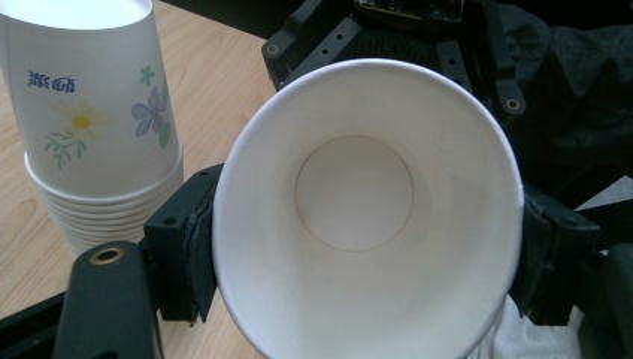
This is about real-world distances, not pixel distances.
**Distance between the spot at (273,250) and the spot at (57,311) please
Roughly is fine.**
About 53 mm apart.

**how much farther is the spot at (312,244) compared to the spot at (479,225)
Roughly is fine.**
42 mm behind.

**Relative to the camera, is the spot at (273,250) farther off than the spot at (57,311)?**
yes

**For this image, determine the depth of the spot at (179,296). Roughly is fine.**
It's roughly 72 mm from the lens.

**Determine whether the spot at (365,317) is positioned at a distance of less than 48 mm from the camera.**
no

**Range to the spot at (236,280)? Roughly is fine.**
81 mm from the camera.

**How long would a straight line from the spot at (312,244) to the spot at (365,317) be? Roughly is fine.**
I'd say 42 mm.

